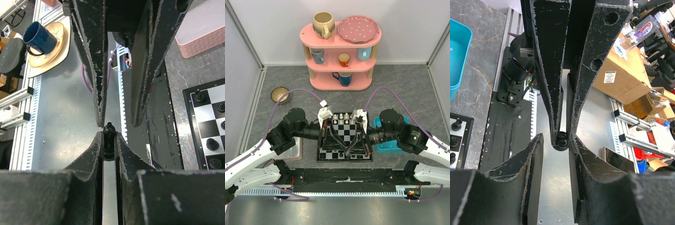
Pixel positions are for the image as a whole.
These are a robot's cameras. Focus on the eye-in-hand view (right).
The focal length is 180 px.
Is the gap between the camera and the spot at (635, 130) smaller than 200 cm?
yes
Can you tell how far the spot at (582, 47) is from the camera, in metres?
approximately 0.124 m
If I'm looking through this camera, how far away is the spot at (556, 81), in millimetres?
approximately 133 mm
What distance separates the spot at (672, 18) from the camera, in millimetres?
approximately 3574 mm
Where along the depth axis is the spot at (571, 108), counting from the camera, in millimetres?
approximately 150 mm
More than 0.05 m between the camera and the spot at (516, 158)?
yes
